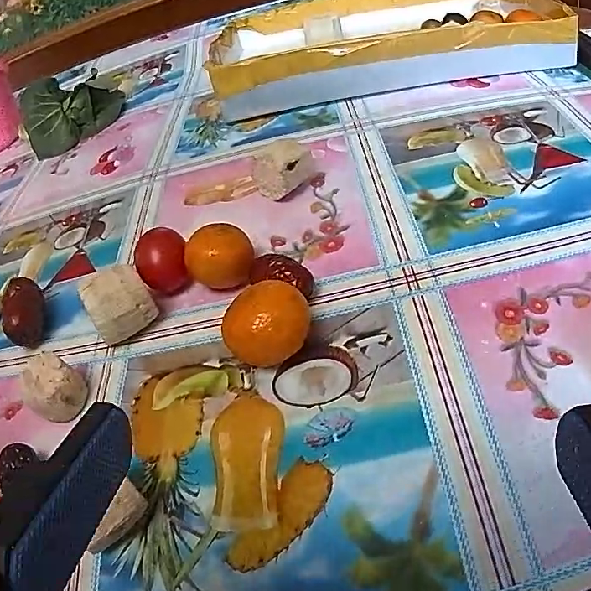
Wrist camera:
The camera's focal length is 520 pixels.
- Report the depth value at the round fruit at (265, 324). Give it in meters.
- 0.19 meters.
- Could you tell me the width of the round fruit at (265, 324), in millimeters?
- 36 millimeters.
